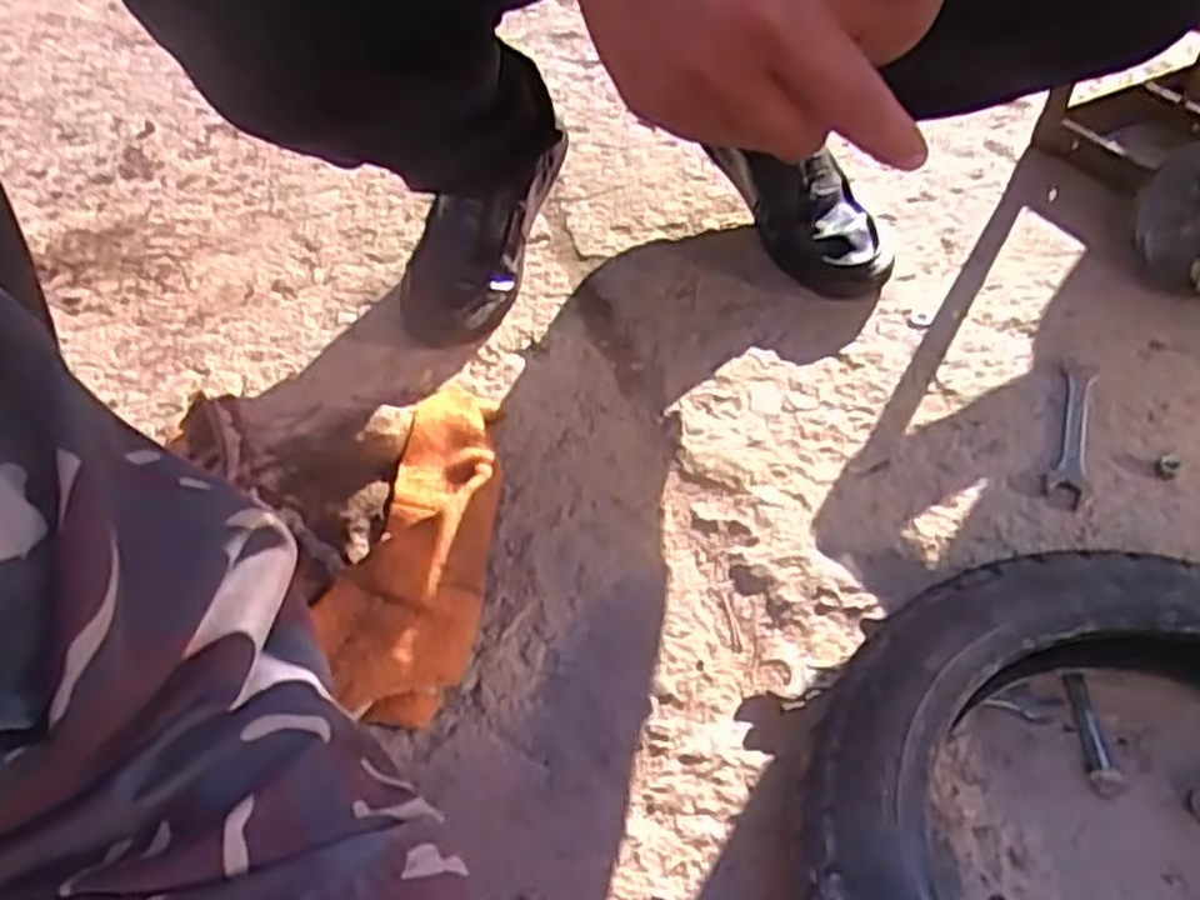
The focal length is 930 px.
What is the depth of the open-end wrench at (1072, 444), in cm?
71.4
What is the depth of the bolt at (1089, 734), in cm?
55.0
